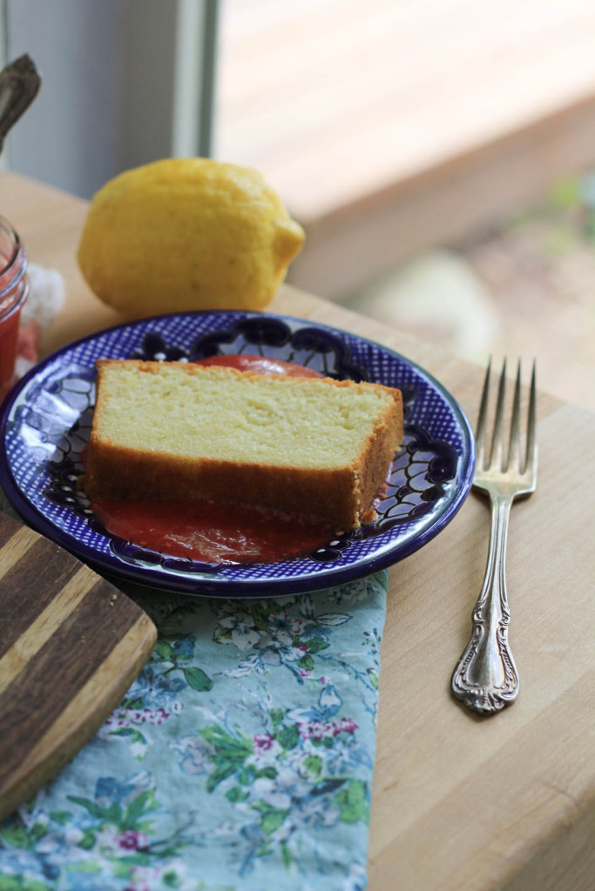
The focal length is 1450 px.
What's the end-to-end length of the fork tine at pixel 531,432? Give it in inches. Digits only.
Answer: 2.1
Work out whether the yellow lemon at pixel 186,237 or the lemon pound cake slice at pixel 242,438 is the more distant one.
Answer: yellow lemon
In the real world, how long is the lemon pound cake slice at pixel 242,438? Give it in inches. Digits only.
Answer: 4.5
